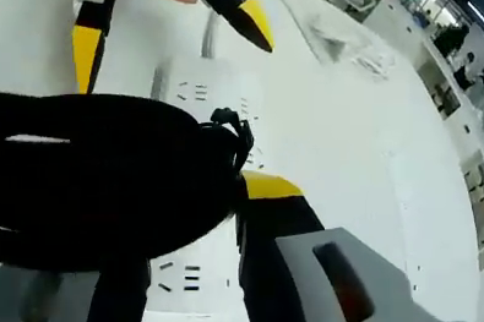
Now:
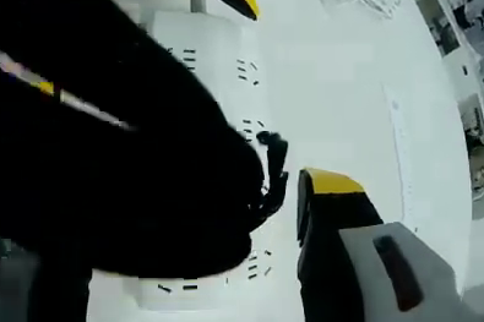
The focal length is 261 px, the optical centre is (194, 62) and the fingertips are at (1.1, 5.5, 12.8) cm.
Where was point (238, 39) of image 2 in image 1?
[246, 83]
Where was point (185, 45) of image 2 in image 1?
[198, 82]
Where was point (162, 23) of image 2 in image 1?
[179, 63]
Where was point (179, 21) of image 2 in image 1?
[194, 63]
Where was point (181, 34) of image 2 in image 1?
[195, 73]
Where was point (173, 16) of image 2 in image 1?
[188, 58]
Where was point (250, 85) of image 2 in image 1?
[251, 118]
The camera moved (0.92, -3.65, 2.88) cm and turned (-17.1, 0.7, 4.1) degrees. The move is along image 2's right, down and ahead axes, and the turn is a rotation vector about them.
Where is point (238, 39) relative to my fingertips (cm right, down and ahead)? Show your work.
In image 1: (246, 83)
Lens distortion: small
Without the rotation = (246, 83) rotated by (17.1, -0.7, -4.1) degrees = (242, 0)
Shift in y = 0 - 39 = -39 px
Pixels from centre = 0 - 62 = -62 px
Depth = (focal length · move down - pixels from centre · move ahead) / shift = (261 · (-3.65) - (-62) · 2.88) / (-39) = (-952.65 - (-178.56)) / (-39) = -774.09 / (-39) = 19.8 cm
Right of the camera = (x - centre x) · depth / focal length = (238 - 194) · 19.8 / 261 = 3.3 cm
Down from the camera = (y - centre y) · depth / focal length = (39 - 62) · 19.8 / 261 = -1.7 cm
From the fingertips = (right, down, depth) - fingertips = (3.3, -1.7, 19.8) - (1.1, 5.5, 12.8) = (2.2, -7.2, 7.0) cm
Between the fingers? no
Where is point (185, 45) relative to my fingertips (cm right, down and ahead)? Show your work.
In image 1: (198, 82)
Lens distortion: small
Without the rotation = (198, 82) rotated by (17.1, -0.7, -4.1) degrees = (193, 3)
Shift in y = 3 - 45 = -42 px
Pixels from centre = 3 - 62 = -59 px
Depth = (focal length · move down - pixels from centre · move ahead) / shift = (261 · (-3.65) - (-59) · 2.88) / (-42) = (-952.65 - (-169.92)) / (-42) = -782.73 / (-42) = 18.6 cm
Right of the camera = (x - centre x) · depth / focal length = (185 - 194) · 18.6 / 261 = -0.6 cm
Down from the camera = (y - centre y) · depth / focal length = (45 - 62) · 18.6 / 261 = -1.2 cm
From the fingertips = (right, down, depth) - fingertips = (-0.6, -1.2, 18.6) - (1.1, 5.5, 12.8) = (-1.7, -6.7, 5.8) cm
Between the fingers? no
